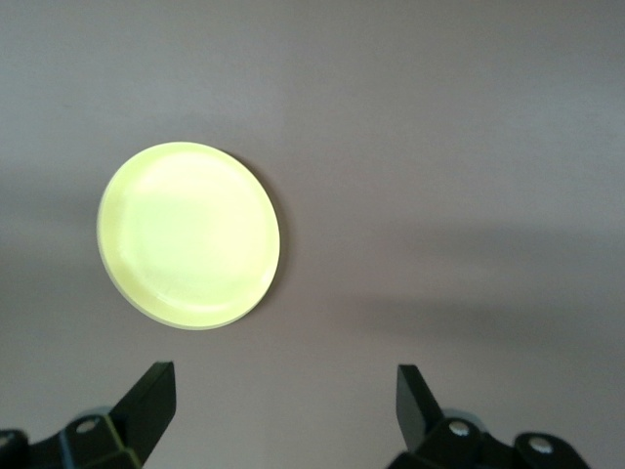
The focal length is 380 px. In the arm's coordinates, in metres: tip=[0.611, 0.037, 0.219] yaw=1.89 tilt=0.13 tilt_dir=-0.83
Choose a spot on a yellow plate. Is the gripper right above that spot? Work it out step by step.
Yellow plate: pixel (189, 234)
Where the gripper would land: (328, 259)
Error right in the picture ≈ -0.140 m
Error up in the picture ≈ 0.024 m
Picture right, in the arm's axes = (cos(yaw), sin(yaw)) = (cos(1.89), sin(1.89)) = (-0.314, 0.949)
Picture up, in the arm's axes = (-sin(yaw), cos(yaw)) = (-0.949, -0.314)
Move = error right * picture right + error up * picture up = -0.140 * (-0.314, 0.949) + 0.024 * (-0.949, -0.314) = (0.021, -0.140) m
Goal = tip + move = (0.611, 0.037) + (0.021, -0.140) = (0.632, -0.103) m
Distance to move = sqrt(0.021^2 + (-0.140)^2) = 0.142 m
Lined up (within 0.02 m)? 0.142 >= 0.02, so no
